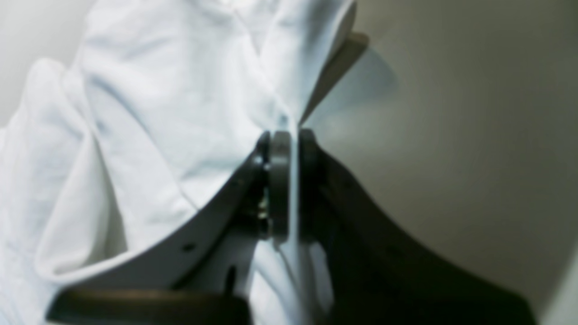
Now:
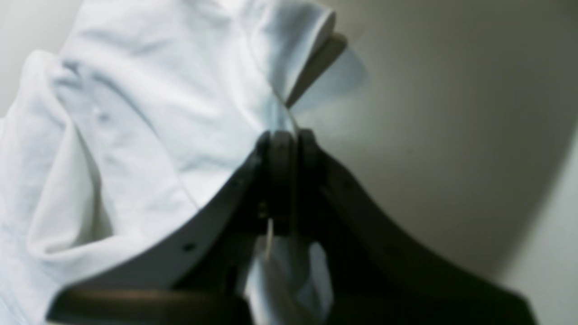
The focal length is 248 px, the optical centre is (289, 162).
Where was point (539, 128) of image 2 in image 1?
out of view
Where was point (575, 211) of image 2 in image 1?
out of view
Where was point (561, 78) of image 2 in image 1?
out of view
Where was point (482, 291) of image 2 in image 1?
on the gripper
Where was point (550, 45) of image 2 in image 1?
out of view
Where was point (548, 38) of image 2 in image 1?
out of view
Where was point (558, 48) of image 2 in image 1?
out of view
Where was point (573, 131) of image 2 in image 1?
out of view
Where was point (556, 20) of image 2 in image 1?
out of view
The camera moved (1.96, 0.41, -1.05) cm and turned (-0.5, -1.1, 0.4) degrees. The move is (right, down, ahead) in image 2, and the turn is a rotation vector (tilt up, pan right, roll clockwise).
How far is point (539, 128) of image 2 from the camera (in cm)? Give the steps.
Same point in image 1: out of view, so can't triangulate
Estimated depth ≈ 8.7 cm
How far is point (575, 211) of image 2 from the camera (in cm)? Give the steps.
Same point in image 1: out of view, so can't triangulate
Estimated depth ≈ 7.9 cm
